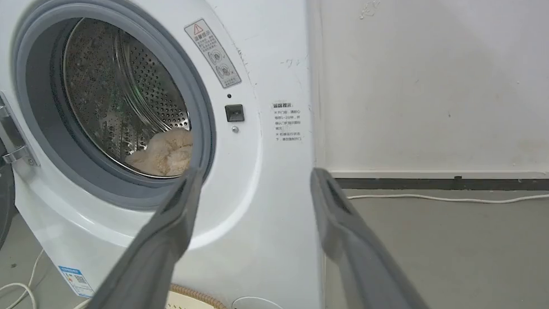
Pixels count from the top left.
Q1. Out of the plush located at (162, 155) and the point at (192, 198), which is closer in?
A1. point at (192, 198)

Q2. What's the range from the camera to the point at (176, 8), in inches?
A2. 11.7

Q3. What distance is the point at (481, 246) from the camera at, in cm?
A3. 71.1

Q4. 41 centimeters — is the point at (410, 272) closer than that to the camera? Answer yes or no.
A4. no

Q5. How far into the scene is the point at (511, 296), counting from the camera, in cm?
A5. 59.0

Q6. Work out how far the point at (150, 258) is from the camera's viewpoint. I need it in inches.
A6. 2.6

